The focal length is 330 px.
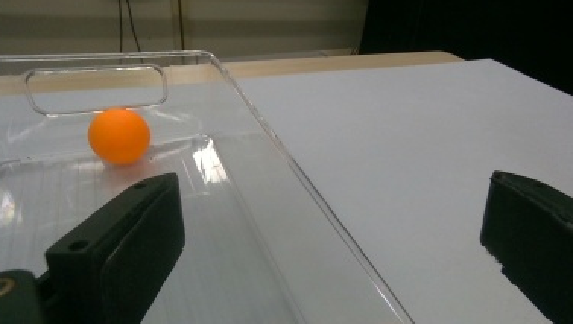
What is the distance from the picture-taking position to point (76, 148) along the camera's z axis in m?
0.266

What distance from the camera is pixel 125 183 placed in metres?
0.245

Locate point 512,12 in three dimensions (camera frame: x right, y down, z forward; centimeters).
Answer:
(68.1, -44.8, 96.0)

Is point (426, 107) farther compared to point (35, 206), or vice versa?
point (426, 107)

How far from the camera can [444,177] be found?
29.5 cm

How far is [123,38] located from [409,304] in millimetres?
1473

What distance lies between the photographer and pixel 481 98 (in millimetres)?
450

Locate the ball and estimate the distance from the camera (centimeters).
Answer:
(117, 136), 23.9 centimeters

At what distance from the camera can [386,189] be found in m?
0.271

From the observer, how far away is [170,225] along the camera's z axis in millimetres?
86

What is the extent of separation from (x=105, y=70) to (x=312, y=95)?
0.225 meters

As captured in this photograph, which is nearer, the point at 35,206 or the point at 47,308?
the point at 47,308

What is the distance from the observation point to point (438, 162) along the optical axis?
31.3cm

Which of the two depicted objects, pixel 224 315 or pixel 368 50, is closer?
pixel 224 315

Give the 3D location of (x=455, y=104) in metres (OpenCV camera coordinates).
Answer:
(0.221, -0.076, 0.423)

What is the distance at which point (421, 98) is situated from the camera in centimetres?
42.4

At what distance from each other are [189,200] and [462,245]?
20.0 centimetres

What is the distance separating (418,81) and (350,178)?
270 mm
